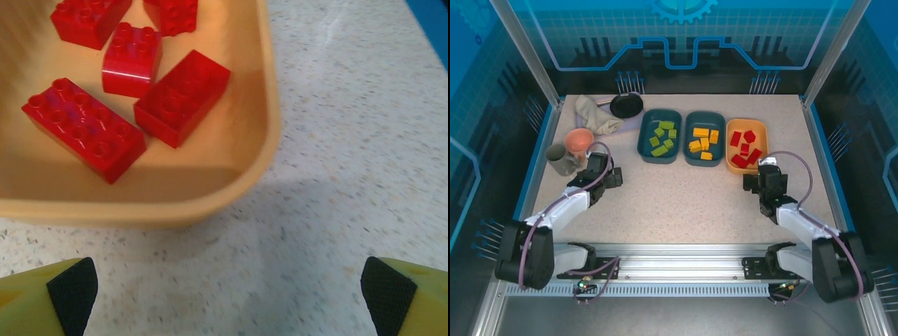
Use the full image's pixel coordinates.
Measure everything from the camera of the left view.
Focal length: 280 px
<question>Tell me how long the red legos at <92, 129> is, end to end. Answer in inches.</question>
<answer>It comes to about 2.6in.</answer>
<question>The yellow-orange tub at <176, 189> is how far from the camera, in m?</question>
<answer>About 0.167m.</answer>
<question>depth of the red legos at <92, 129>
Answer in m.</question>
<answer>I'd estimate 0.154m.</answer>
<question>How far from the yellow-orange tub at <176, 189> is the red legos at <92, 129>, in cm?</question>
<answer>5.9cm</answer>
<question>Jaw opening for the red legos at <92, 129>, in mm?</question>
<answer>I'd estimate 32mm.</answer>
